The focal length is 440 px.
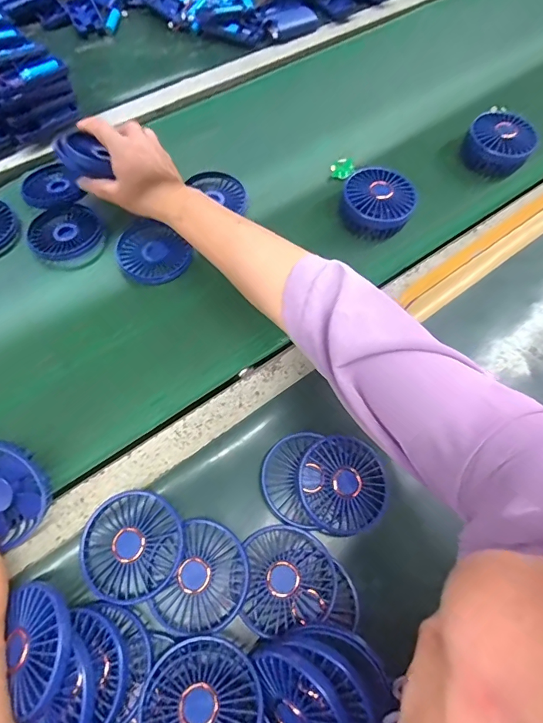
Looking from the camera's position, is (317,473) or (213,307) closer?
(317,473)

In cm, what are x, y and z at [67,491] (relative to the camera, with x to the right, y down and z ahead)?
(-18.5, 11.9, 38.9)

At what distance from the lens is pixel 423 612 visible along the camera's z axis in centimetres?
37.5

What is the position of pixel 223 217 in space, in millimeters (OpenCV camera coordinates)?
(-48, -142, 439)

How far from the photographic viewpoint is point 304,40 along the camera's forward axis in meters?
0.73

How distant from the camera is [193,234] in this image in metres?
0.45

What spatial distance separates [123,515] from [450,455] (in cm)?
27.0

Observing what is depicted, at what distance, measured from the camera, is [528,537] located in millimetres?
209

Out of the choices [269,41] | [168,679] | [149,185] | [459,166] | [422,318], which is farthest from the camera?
[269,41]

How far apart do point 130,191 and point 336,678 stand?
1.546 ft

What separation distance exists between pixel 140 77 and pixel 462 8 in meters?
0.62

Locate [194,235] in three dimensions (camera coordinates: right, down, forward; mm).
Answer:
(-78, -127, 444)

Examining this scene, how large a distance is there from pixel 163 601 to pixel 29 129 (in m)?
0.58

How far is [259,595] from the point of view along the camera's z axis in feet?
1.21

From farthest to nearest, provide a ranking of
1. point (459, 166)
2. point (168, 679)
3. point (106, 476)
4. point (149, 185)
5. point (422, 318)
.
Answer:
point (459, 166)
point (422, 318)
point (149, 185)
point (106, 476)
point (168, 679)

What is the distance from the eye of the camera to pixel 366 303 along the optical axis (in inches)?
14.03

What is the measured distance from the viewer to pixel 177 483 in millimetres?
403

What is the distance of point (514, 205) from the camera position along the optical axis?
0.58m

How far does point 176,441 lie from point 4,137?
458 mm

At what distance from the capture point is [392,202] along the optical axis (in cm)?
53.7

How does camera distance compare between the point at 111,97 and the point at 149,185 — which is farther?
the point at 111,97

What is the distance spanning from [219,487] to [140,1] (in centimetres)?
79.3

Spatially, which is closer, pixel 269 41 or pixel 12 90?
pixel 12 90
